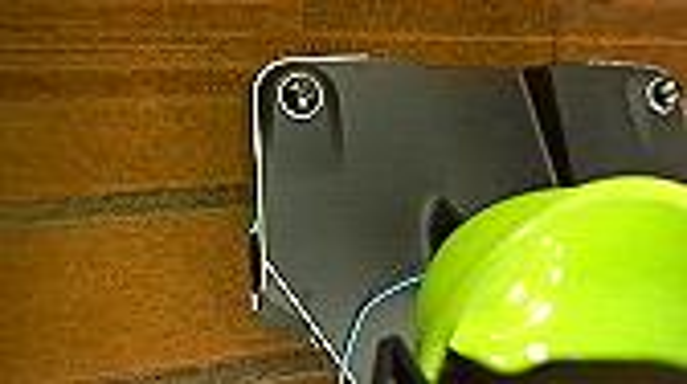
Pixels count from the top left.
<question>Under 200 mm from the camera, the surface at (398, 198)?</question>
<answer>no</answer>
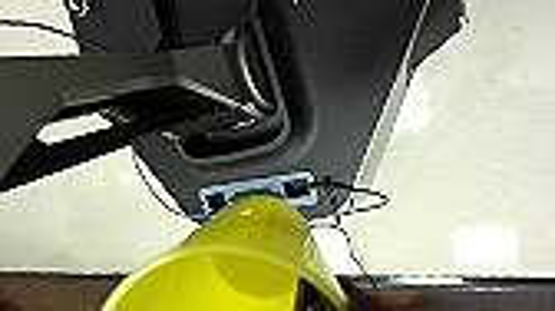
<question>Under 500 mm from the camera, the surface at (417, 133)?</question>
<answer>no</answer>
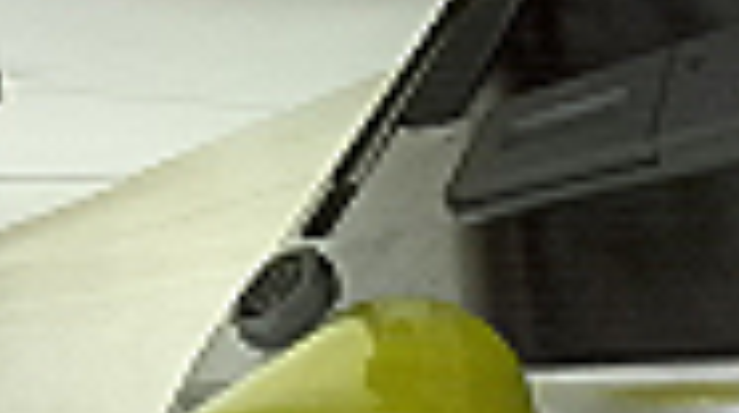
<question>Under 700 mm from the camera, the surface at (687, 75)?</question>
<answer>yes</answer>
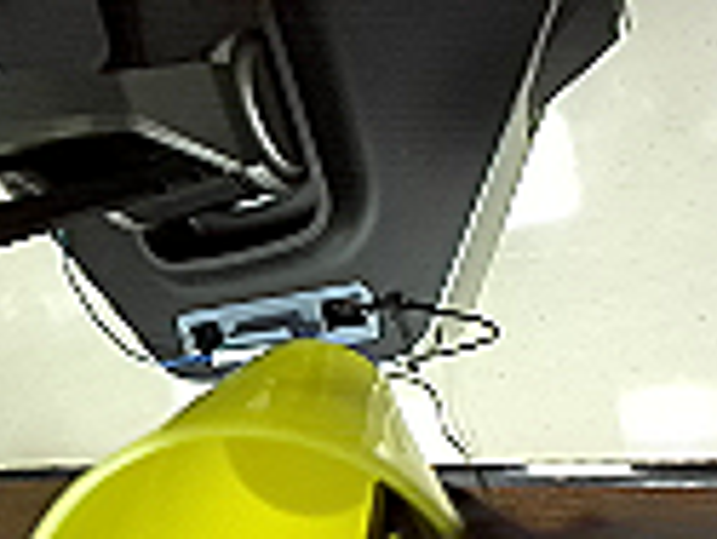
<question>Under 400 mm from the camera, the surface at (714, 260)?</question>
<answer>no</answer>
